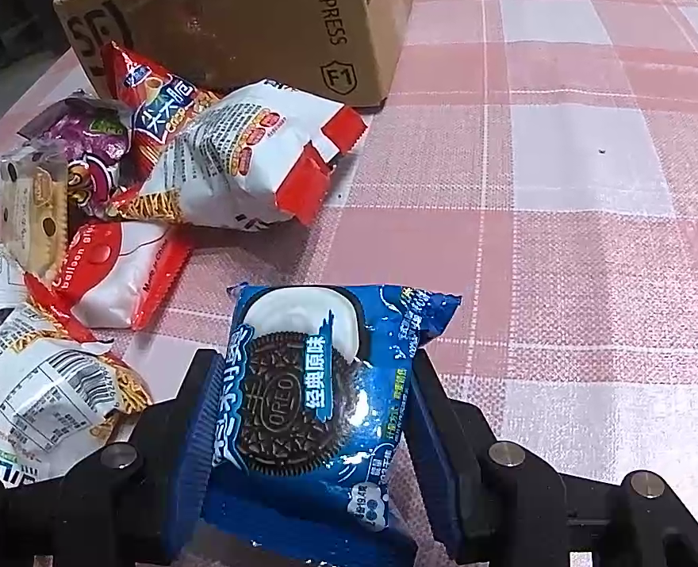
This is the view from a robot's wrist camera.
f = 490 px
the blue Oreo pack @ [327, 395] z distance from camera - 0.105 m
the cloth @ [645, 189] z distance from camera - 0.191 m
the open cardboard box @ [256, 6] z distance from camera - 0.220 m
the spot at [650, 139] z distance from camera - 0.207 m
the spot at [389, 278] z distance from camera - 0.194 m
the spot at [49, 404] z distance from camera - 0.142 m
